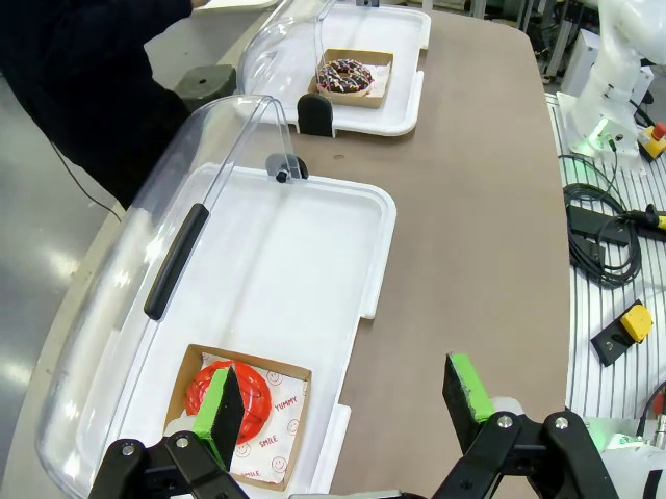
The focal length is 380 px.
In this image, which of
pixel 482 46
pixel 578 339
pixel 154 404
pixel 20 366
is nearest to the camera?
pixel 154 404

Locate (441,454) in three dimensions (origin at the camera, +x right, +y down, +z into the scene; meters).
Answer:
(0.117, 0.214, 0.353)

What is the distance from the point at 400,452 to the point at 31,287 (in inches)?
76.51

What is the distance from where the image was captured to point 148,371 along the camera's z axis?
408mm

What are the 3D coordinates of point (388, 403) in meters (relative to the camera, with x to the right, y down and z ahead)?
(0.061, 0.162, 0.385)

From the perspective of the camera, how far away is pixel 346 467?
35.4cm

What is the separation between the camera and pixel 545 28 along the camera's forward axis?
176.5 centimetres

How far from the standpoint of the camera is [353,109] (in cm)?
58.4

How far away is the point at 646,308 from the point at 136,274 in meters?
0.820

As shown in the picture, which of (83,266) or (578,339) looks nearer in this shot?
(578,339)

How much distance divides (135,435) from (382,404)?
0.293 m

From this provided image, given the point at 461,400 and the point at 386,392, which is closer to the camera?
the point at 461,400

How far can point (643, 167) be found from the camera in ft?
2.248

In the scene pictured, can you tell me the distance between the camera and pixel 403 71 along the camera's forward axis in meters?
0.643

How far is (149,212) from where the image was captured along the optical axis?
1.031 feet

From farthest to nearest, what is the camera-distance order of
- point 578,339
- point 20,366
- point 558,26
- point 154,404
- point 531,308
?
point 558,26 → point 20,366 → point 578,339 → point 531,308 → point 154,404

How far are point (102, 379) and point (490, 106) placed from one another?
0.690 metres

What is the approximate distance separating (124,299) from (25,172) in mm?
2612

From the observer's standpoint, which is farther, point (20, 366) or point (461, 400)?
point (20, 366)

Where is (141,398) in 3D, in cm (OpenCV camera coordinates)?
(-23.1, 17.4, 39.2)

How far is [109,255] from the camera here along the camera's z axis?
30.6cm

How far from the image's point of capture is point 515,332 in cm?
41.2

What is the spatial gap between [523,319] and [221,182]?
37.6 centimetres
